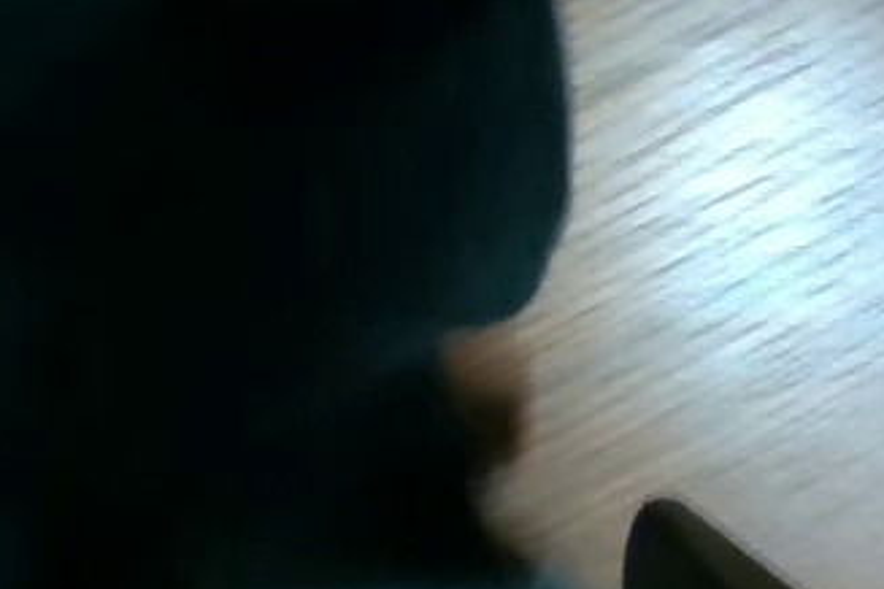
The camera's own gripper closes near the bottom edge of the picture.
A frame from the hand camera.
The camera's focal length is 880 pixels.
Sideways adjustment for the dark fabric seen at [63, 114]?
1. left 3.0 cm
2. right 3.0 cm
1.
